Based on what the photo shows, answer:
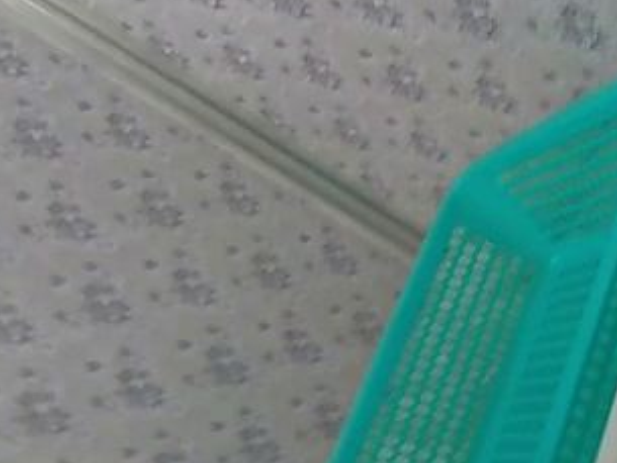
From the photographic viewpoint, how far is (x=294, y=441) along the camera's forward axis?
2.663 feet

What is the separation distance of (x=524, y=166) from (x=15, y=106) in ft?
1.641

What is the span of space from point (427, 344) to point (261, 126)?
378 mm

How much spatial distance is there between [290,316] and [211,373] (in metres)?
0.107

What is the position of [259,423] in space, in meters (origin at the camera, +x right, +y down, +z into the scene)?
(-0.048, 0.195, 0.805)

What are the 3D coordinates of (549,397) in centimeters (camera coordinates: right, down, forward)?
(17.2, 11.9, 54.4)

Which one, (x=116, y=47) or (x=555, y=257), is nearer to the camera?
(x=555, y=257)

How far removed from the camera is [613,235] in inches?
15.38

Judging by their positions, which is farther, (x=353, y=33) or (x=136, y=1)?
(x=136, y=1)

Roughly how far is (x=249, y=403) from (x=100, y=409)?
0.467ft

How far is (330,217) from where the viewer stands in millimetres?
919

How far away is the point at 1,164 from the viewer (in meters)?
0.795

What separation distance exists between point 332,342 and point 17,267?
1.040 feet

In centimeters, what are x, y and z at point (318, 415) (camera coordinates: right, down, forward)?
(1.1, 19.5, 83.3)

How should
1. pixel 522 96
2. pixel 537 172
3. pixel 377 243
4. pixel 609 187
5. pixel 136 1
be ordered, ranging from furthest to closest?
pixel 377 243
pixel 136 1
pixel 522 96
pixel 537 172
pixel 609 187

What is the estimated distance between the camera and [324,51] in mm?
761

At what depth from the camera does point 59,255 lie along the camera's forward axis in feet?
2.582

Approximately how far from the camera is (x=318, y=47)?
0.758 meters

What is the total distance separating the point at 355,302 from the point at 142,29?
0.355 meters

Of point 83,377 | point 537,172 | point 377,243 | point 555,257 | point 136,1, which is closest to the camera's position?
point 537,172

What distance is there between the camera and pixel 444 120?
767 mm

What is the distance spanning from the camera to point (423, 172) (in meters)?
0.849

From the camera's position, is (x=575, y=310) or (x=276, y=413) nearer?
(x=575, y=310)
